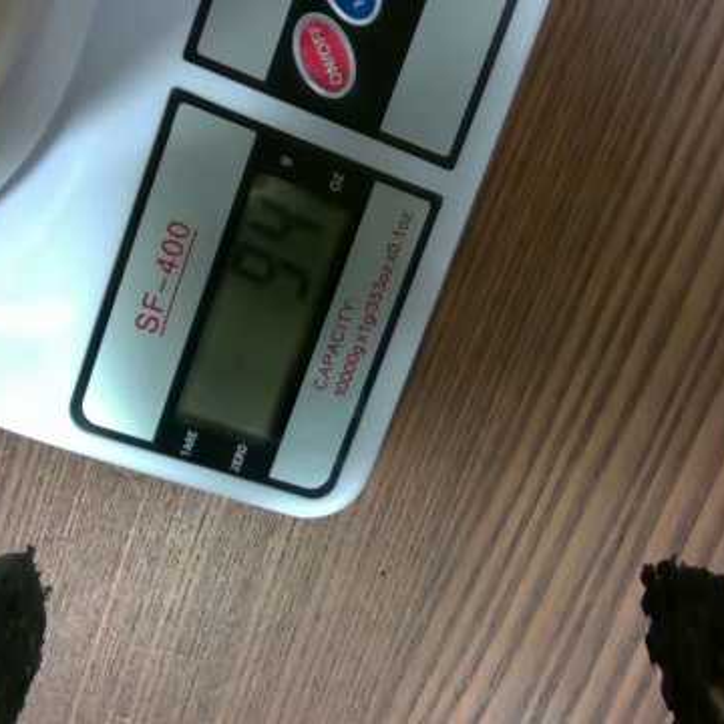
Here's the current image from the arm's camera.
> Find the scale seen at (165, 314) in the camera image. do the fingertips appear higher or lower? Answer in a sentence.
In the camera image, the fingertips appear lower than the scale seen at (165, 314).
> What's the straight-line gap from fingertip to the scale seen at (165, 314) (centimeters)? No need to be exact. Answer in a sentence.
The scale seen at (165, 314) is located 7 cm from the end effector's fingertips.
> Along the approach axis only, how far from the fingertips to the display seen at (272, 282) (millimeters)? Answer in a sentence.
The approach-axis offset between the TCP and the display seen at (272, 282) is 53 mm.
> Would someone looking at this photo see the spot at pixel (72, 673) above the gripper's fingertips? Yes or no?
No.
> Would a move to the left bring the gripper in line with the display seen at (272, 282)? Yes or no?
Yes
